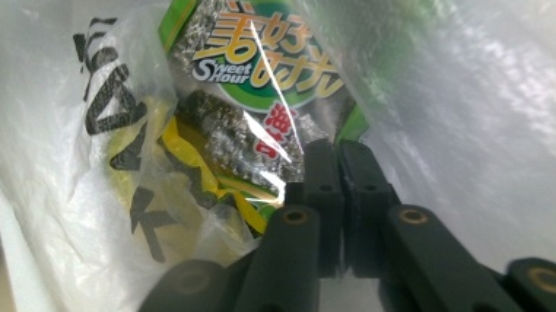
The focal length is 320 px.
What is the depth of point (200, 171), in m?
0.121
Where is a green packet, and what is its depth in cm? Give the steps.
Position in the image: (266, 99)
Opposite edges: (175, 135), (315, 40)
Size in pixels = √((315 - 175)² + (135 - 40)²) = 169 px
Real size ≈ 6.7 cm
Depth = focal length × real size / size in pixels = 320 × 6.7 / 169 = 12.7 cm
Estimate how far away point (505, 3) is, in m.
0.116
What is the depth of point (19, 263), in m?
0.126
